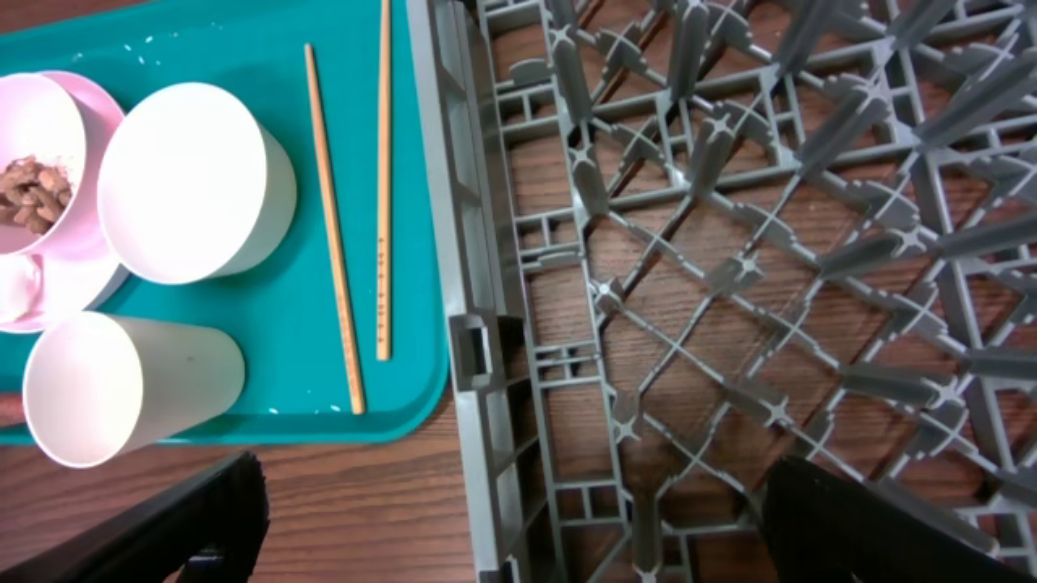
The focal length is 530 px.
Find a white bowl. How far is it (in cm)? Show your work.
Pixel: (196, 185)
Edges: (125, 121), (255, 263)
Apparent size = sqrt((255 - 125)^2 + (263 - 121)^2) = 193 px
Real size: about 11.8 cm
Distance from the camera = focal length * real size / apparent size = 530 * 11.8 / 193 = 32.4 cm
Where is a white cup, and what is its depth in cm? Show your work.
Pixel: (132, 378)
Edges: (105, 315), (155, 440)
Apparent size = sqrt((155 - 105)^2 + (440 - 315)^2) = 135 px
Real size: about 6.8 cm
Distance from the camera = focal length * real size / apparent size = 530 * 6.8 / 135 = 26.7 cm
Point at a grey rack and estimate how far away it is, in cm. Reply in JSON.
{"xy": [473, 216], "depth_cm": 23.3}
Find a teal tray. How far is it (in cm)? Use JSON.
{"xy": [229, 42], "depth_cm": 36.5}
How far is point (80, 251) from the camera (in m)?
0.346
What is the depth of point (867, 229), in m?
0.257
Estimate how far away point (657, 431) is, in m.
0.276
